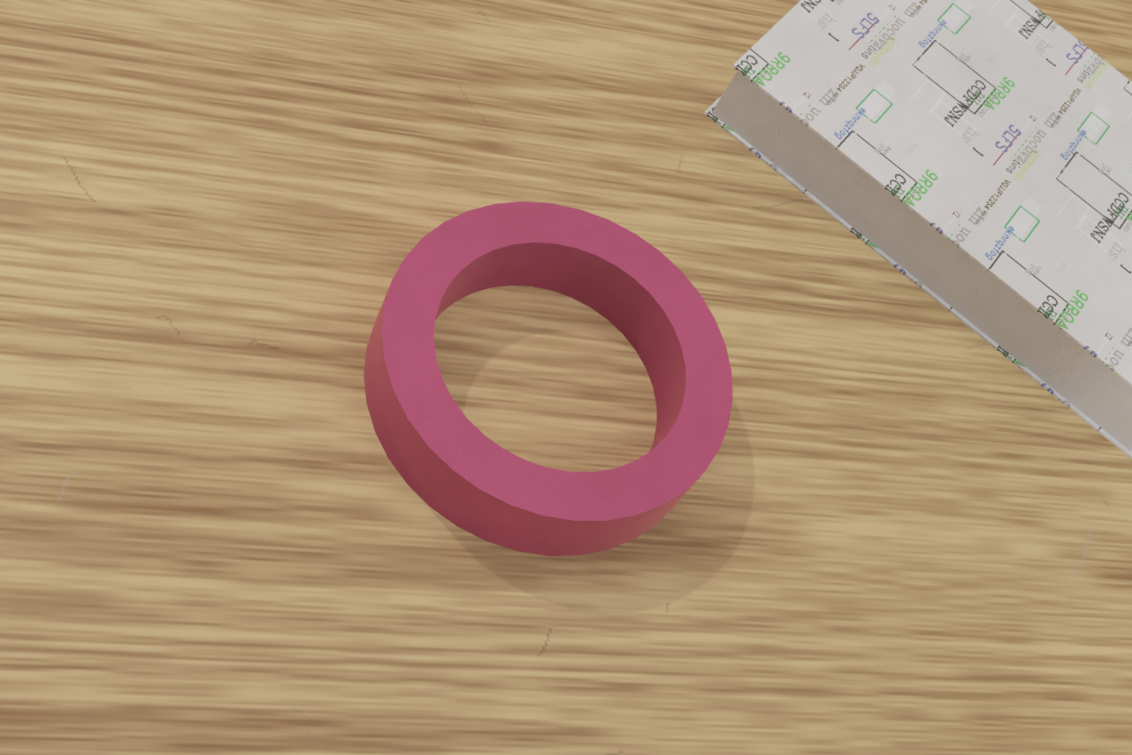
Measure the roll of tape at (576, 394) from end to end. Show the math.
Actual size ≈ 10.3 cm
Edges: (384, 298), (710, 461)
Size in pixels = √((710 − 384)² + (461 − 298)²) = 364 px
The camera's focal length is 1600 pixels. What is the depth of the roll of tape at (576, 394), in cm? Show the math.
Distance = focal length × actual size ÷ size in pixels = 1600 × 10.3 ÷ 364 = 45.3 cm
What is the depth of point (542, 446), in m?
0.470
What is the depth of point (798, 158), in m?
0.548
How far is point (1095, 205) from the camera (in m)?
0.559
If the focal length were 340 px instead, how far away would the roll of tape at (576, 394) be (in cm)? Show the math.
Distance = focal length × actual size ÷ size in pixels = 340 × 10.3 ÷ 364 = 9.6 cm
